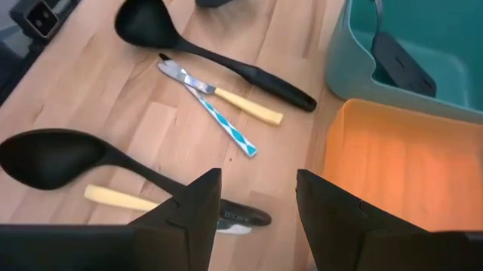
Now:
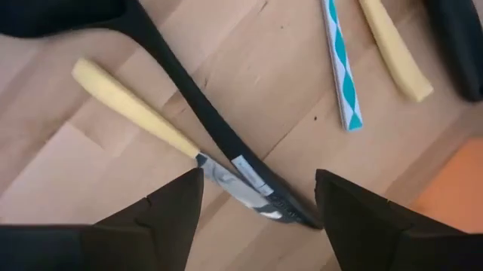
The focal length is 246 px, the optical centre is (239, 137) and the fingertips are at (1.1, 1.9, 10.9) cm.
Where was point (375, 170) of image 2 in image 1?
[284, 171]
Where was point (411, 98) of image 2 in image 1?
[276, 124]
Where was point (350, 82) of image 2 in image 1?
[237, 132]
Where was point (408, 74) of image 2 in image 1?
[266, 114]
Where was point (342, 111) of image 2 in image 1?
[241, 148]
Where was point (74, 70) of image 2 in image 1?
[85, 193]
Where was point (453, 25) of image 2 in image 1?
[268, 85]
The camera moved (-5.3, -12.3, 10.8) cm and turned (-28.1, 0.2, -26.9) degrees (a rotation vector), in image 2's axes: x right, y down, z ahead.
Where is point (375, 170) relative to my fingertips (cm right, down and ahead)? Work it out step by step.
In image 1: (284, 171)
Lens distortion: small
Without the rotation = (284, 171) rotated by (28.1, -0.2, 26.9) degrees = (293, 69)
Parallax in y = 69 - 170 = -101 px
Pixels from centre = 69 - 137 = -68 px
Depth = (focal length × move down - pixels from centre × move ahead) / parallax = (246 × (-12.3) - (-68) × 10.8) / (-101) = (-3025.8 - (-734.4)) / (-101) = -2291.4 / (-101) = 22.7 cm
Right of the camera ≈ 12.7 cm
Down from the camera ≈ 3.1 cm
From the fingertips = (right, down, depth) - fingertips = (12.7, 3.1, 22.7) - (1.1, 1.9, 10.9) = (11.6, 1.2, 11.8) cm
If I closed now, would that point be between the fingertips? no
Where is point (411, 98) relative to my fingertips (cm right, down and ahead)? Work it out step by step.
In image 1: (276, 124)
Lens distortion: small
Without the rotation = (276, 124) rotated by (28.1, -0.2, 26.9) degrees = (313, 16)
Parallax in x = 313 - 411 = -98 px
Pixels from centre = 313 - 239 = 74 px
Depth = (focal length × move right - pixels from centre × move ahead) / parallax = (246 × (-5.3) - 74 × 10.8) / (-98) = (-1303.8 - 799.2) / (-98) = -2103 / (-98) = 21.5 cm
Right of the camera ≈ 15.3 cm
Down from the camera ≈ -3.4 cm
From the fingertips = (right, down, depth) - fingertips = (15.3, -3.4, 21.5) - (1.1, 1.9, 10.9) = (14.2, -5.3, 10.6) cm
If I closed now, would that point be between the fingertips? no
